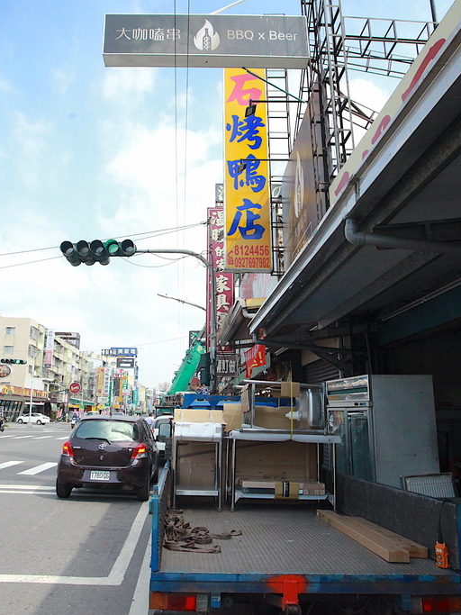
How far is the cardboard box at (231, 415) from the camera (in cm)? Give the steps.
Endpoints: (232, 402), (232, 430)
Real size ≈ 36.4 cm
Apparent size = 430 - 402 = 28 px
Focal length ≈ 510 px
Distance from the camera = focal length · real size / apparent size = 510 · 36.4 / 28 = 663.0 cm
